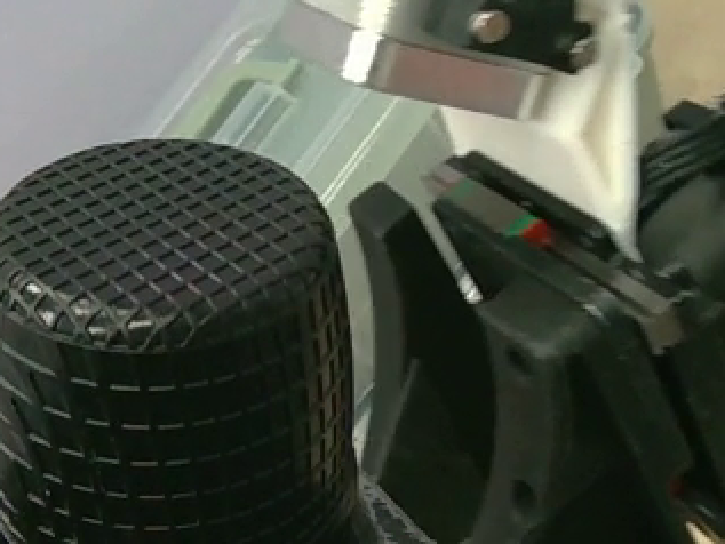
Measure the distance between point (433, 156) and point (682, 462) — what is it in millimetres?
319

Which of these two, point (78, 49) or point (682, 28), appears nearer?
point (78, 49)

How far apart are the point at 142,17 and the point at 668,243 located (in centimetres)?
51.7

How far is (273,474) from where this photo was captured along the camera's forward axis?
9.7 centimetres

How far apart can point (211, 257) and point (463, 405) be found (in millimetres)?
169

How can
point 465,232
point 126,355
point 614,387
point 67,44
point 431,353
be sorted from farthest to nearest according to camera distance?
point 67,44
point 431,353
point 465,232
point 614,387
point 126,355

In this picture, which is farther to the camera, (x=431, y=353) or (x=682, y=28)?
(x=682, y=28)

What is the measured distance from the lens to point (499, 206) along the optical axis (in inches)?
8.38

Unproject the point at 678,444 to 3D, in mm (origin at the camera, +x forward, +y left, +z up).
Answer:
(205, -62, -35)

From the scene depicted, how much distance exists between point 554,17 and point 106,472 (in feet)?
0.38

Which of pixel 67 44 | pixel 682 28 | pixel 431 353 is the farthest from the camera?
pixel 682 28

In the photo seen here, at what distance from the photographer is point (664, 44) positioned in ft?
2.39

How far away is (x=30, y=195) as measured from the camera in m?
0.10

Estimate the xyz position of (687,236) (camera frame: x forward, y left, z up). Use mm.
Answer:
(212, -65, 7)

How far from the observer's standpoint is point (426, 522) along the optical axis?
0.849 ft

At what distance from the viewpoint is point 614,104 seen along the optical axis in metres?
0.19

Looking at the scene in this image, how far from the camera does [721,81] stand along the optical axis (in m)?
0.69

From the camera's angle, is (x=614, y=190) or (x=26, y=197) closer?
(x=26, y=197)

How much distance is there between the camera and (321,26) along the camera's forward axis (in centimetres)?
18.8

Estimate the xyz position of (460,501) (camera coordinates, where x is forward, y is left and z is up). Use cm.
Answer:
(26.1, -2.5, -6.0)

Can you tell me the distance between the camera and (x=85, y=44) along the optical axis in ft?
2.09

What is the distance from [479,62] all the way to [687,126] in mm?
71

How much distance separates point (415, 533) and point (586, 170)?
10.0 cm
